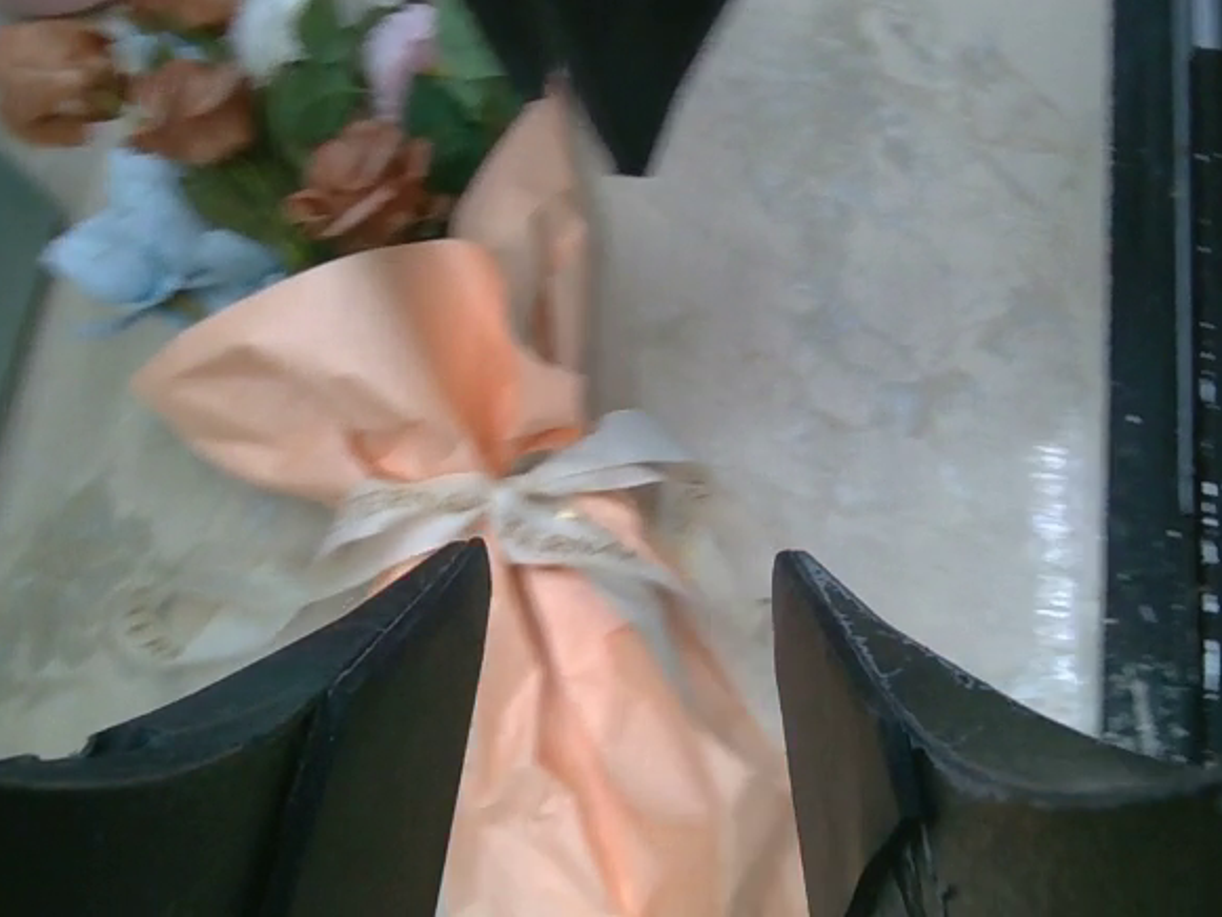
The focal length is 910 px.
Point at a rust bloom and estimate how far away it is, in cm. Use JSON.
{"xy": [194, 108], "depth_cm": 33.0}
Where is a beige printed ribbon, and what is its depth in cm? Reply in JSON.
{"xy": [219, 621], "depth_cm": 38.2}
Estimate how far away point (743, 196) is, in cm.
42.8
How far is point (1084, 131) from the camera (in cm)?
42.7
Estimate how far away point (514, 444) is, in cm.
33.2
